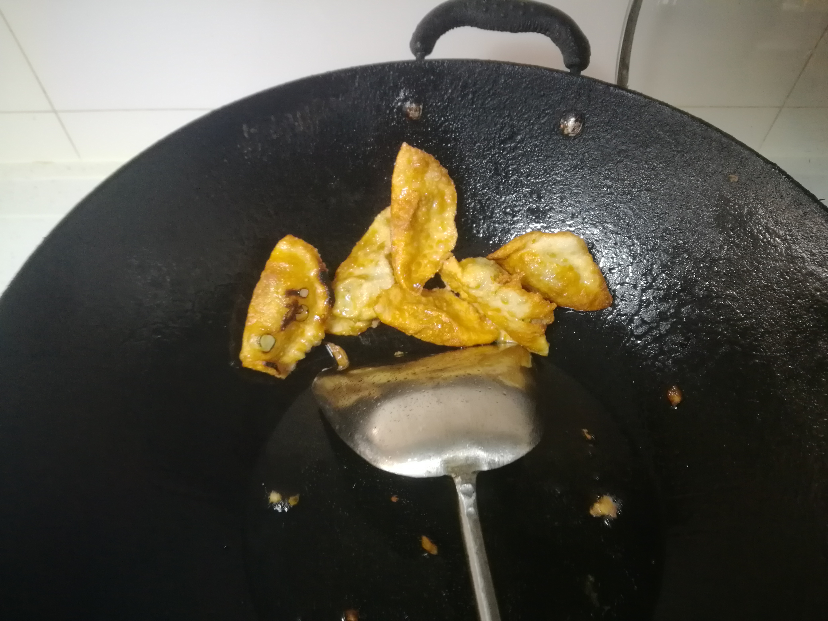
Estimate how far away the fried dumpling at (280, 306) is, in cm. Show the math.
Edge pixels: (310, 244), (269, 374)
Actual size ≈ 6.9 cm
Apparent size = √((310 - 269)² + (374 - 244)²) = 136 px
Focal length ≈ 620 px
Depth = focal length · actual size / apparent size = 620 · 6.9 / 136 = 31.5 cm
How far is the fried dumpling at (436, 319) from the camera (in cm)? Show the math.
Edge pixels: (380, 293), (496, 338)
Actual size ≈ 6.6 cm
Apparent size = √((496 - 380)² + (338 - 293)²) = 124 px
Depth = focal length · actual size / apparent size = 620 · 6.6 / 124 = 33.0 cm
